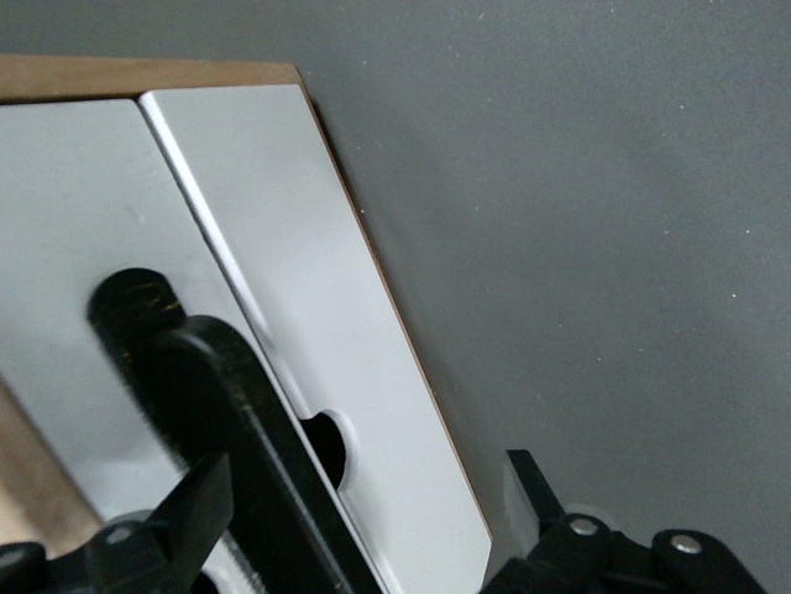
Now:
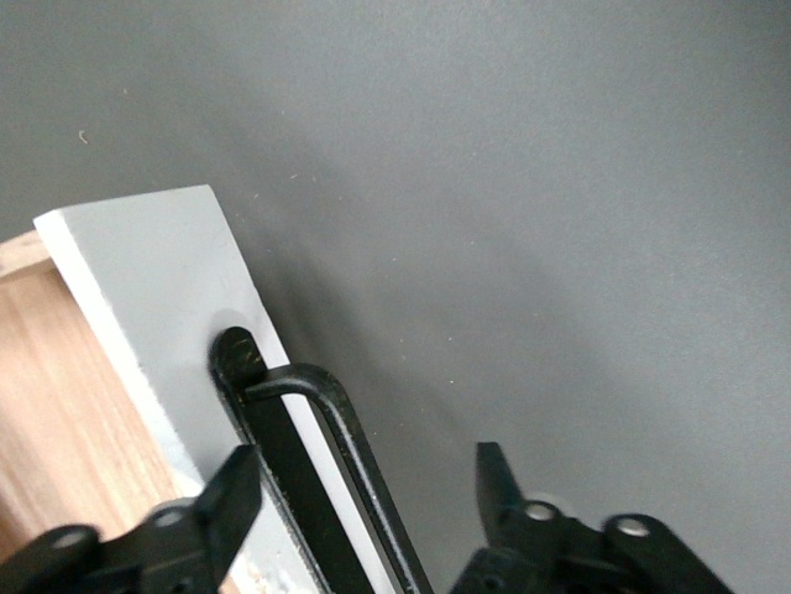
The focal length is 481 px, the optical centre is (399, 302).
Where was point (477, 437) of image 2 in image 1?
[756, 378]
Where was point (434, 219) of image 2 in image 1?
[772, 33]
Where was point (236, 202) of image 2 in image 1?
[450, 27]
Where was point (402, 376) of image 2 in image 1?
[656, 285]
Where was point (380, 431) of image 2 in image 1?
[606, 357]
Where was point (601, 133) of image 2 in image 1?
out of view
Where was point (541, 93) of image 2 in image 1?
out of view
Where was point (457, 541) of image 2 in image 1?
[688, 509]
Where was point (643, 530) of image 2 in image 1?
on the gripper
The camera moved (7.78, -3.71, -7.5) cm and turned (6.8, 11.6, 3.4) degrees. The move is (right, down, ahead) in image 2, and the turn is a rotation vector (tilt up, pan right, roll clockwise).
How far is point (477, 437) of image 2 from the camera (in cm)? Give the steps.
Same point in image 1: (756, 378)
Lens distortion: small
With the camera's turn undone = (756, 378) rotated by (-6.8, -11.6, -3.4) degrees = (634, 409)
Parallax in x = 634 − 477 = 157 px
Pixels from centre = 634 − 399 = 235 px
Depth = (focal length × move right − pixels from centre × move ahead) / parallax = (481 × 7.78 − 235 × (-7.5)) / 157 = (3742.18 − (-1762.5)) / 157 = 5504.68 / 157 = 35.1 cm
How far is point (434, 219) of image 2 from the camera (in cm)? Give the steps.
Same point in image 1: (772, 33)
Lens distortion: small
With the camera's turn undone = (772, 33) rotated by (-6.8, -11.6, -3.4) degrees = (609, 114)
Parallax in x = 609 − 434 = 175 px
Pixels from centre = 609 − 399 = 210 px
Depth = (focal length × move right − pixels from centre × move ahead) / parallax = (481 × 7.78 − 210 × (-7.5)) / 175 = (3742.18 − (-1575)) / 175 = 5317.18 / 175 = 30.4 cm
